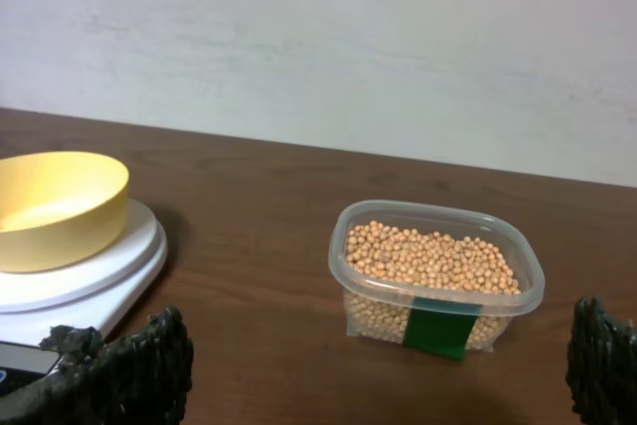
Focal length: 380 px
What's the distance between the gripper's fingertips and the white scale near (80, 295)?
26.9 cm from the fingertips.
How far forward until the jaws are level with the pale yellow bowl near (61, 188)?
Estimated 22.8 cm.
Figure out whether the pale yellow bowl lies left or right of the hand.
The answer is left.
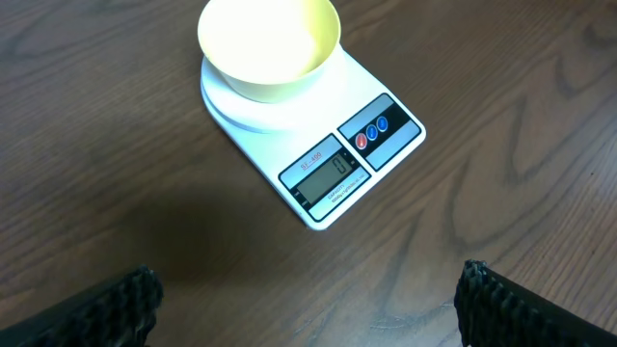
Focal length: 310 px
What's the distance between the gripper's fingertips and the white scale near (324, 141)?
20.6 cm from the fingertips.
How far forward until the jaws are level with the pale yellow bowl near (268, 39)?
Estimated 25.5 cm.
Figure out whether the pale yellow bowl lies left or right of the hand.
The answer is left.
